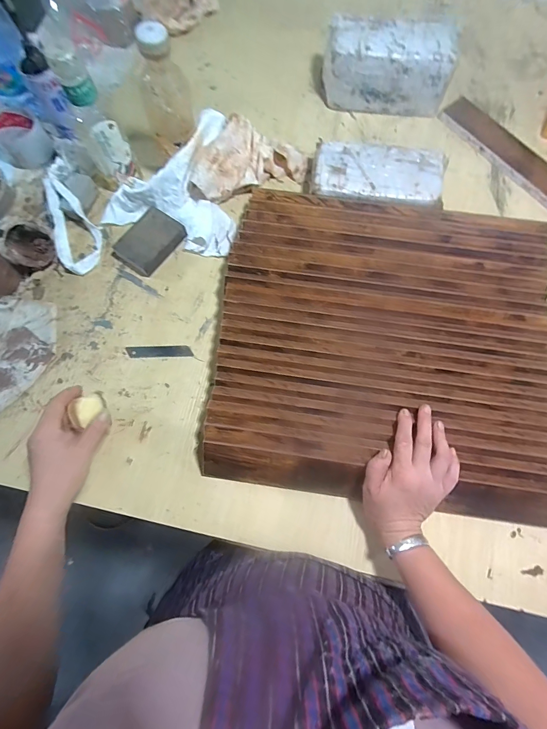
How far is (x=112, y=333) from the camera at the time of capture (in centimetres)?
54.2

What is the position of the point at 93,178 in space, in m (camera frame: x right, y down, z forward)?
(-0.310, -0.322, 0.604)

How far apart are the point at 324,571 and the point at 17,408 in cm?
47.5

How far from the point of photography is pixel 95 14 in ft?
2.31

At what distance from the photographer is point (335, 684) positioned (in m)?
0.21

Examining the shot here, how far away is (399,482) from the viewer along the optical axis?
40.8 centimetres

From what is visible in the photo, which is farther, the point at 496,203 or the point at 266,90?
the point at 266,90

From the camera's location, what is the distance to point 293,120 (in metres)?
0.67

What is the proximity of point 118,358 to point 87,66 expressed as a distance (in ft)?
2.08

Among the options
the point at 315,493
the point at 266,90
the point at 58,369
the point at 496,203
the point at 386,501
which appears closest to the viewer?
the point at 386,501

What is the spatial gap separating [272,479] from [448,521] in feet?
0.79

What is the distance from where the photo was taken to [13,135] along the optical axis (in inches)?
24.66

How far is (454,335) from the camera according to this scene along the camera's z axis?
0.48 m

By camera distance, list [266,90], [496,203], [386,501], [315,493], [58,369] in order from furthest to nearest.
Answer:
1. [266,90]
2. [496,203]
3. [58,369]
4. [315,493]
5. [386,501]

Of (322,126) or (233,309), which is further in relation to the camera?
(322,126)

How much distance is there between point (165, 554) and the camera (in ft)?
4.14

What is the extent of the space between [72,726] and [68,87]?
2.095 ft

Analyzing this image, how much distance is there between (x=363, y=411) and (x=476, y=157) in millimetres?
539

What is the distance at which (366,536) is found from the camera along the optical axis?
17.88 inches

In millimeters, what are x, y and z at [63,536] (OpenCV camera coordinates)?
(-235, 193, 391)

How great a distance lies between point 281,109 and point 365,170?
262 mm

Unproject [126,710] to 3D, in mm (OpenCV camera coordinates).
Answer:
(-80, 189, 190)

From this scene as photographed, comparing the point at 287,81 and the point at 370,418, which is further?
the point at 287,81
